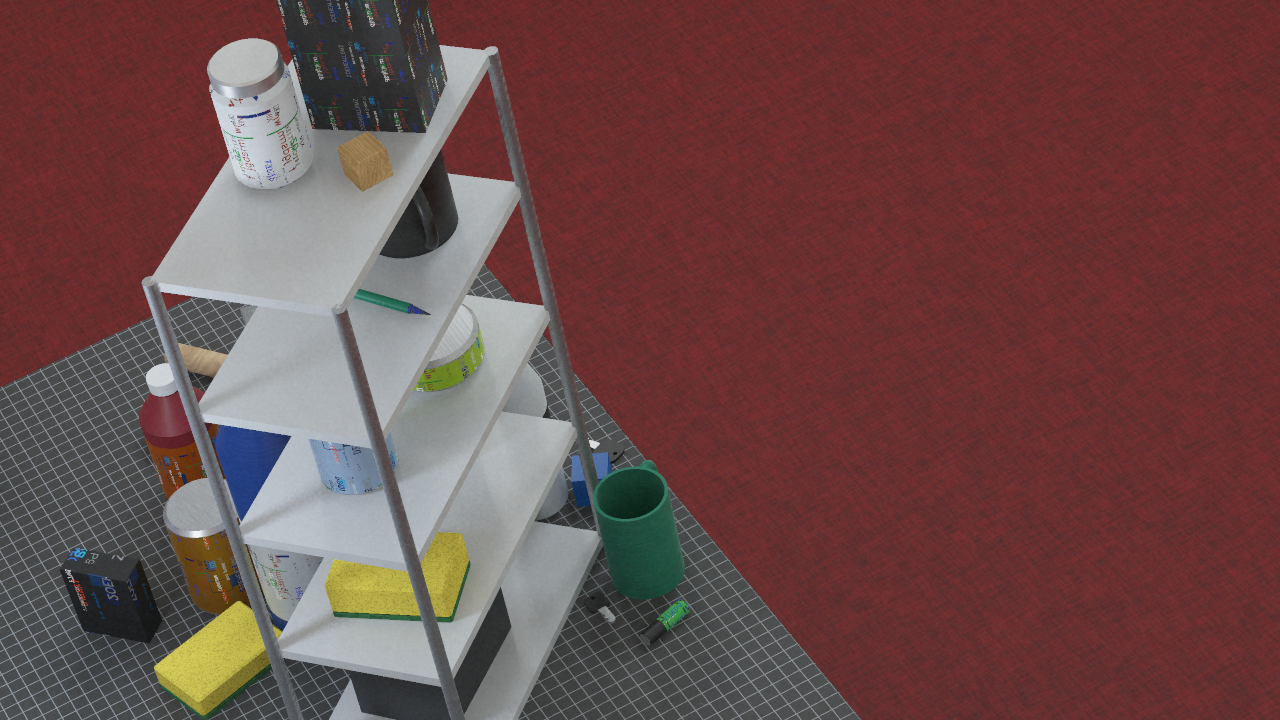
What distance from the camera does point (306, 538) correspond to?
9.508ft

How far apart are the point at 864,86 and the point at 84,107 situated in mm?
1083

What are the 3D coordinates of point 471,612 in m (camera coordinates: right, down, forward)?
(-0.141, 0.211, 3.004)

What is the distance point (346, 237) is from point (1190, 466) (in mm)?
1657

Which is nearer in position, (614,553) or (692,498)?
(614,553)

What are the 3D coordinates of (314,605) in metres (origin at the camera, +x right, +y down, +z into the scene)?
(-0.275, 0.208, 3.039)

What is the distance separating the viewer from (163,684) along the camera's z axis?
319.1 centimetres

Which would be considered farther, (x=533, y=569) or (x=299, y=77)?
(x=533, y=569)

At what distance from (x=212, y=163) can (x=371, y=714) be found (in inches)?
71.05

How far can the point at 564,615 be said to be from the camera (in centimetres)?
318.1

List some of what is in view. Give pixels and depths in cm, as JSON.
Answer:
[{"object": "cube", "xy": [365, 161], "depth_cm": 274.6}, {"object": "key", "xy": [608, 447], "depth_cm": 333.2}]

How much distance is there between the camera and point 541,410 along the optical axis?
10.527ft

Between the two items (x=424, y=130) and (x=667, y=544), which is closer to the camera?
(x=424, y=130)

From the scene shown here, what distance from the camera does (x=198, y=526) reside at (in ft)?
10.455

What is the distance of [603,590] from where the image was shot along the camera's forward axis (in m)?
3.206

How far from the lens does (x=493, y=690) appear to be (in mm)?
3127

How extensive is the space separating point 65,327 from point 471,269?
182.3 cm

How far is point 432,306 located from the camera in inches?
112.81
